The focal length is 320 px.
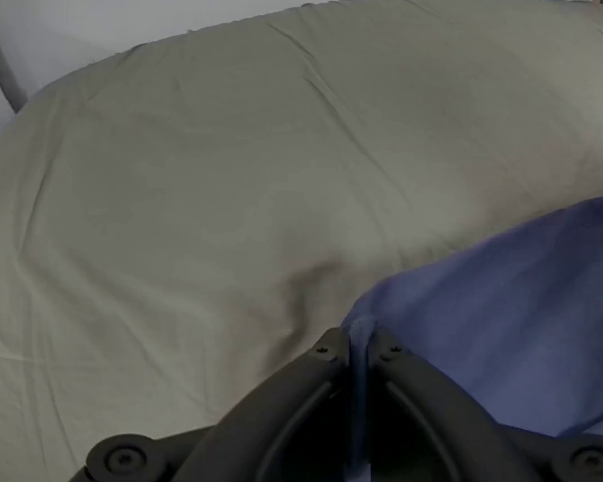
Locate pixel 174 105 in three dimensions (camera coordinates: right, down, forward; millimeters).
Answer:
(-204, -200, 449)

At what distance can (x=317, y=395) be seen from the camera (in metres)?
0.078

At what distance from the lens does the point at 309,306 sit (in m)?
0.240

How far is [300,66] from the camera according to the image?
0.455 metres

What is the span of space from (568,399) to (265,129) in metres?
0.394

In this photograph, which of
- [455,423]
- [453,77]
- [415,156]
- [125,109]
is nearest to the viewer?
[455,423]

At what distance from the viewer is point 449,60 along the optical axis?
16.11 inches

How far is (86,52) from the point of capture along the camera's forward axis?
779 millimetres

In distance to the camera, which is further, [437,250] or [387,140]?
[387,140]

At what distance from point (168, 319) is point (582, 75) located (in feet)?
2.206

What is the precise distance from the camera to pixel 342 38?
1.650ft

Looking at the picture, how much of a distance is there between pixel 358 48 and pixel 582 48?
0.485 metres

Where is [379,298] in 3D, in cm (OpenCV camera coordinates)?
(5.4, 4.1, 22.0)

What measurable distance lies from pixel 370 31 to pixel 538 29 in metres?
0.396

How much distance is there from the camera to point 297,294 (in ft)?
0.810

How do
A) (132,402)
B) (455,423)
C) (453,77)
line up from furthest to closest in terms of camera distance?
(453,77) → (132,402) → (455,423)

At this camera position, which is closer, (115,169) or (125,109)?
(115,169)

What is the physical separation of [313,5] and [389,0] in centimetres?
20.1

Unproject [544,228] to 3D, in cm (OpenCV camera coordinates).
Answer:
(20.4, -0.4, 21.9)

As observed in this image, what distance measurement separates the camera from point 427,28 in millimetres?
497

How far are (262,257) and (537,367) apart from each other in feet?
0.737

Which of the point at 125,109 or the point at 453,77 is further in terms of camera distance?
the point at 125,109

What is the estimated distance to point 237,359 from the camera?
22.7cm
